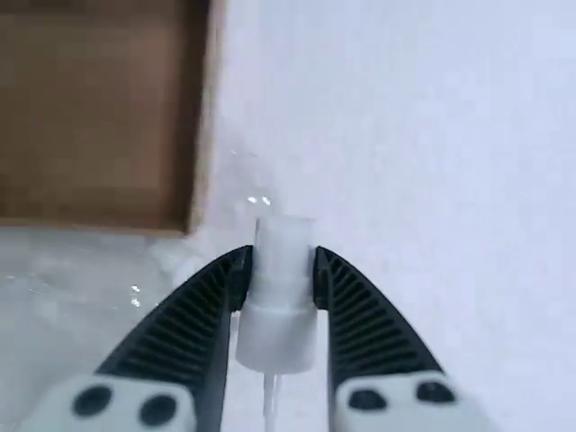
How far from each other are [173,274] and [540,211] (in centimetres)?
26.5

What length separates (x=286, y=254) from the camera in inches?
5.33

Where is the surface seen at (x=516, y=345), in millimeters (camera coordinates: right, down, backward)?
(158, 93, -293)

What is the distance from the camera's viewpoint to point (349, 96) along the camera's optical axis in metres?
0.285

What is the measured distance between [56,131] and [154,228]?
0.092m

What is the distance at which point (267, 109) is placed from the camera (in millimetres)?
284

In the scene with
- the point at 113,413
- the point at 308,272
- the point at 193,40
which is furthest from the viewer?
the point at 193,40

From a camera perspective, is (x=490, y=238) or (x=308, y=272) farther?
(x=490, y=238)

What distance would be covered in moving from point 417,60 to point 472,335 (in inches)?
7.88

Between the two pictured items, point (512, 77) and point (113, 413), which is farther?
point (512, 77)

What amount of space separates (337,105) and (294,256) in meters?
0.177

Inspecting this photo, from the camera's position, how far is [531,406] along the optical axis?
0.298 meters

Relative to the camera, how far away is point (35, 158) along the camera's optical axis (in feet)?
0.889

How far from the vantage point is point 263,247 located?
0.137 metres

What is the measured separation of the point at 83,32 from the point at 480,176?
28.8 cm

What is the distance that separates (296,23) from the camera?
281mm

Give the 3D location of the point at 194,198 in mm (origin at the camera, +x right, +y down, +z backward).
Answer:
(-67, -12, -267)

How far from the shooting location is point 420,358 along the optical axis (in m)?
0.088

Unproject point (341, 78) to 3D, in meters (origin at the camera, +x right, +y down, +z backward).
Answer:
(0.031, -0.096, -0.284)

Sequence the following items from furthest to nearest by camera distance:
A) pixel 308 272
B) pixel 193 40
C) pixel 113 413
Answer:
pixel 193 40
pixel 308 272
pixel 113 413

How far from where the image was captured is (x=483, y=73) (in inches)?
11.29

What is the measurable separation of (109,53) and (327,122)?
0.152 metres
